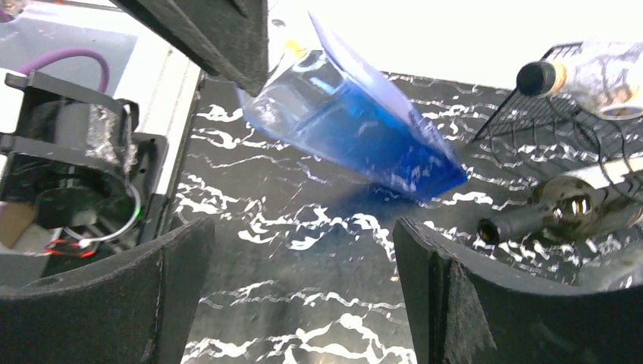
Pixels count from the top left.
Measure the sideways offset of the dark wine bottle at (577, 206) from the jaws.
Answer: right: 27.3 centimeters
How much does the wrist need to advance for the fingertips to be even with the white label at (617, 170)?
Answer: 15.2 centimeters
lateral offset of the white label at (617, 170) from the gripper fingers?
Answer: right: 33.0 centimeters
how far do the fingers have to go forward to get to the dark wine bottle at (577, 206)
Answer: 11.3 centimeters
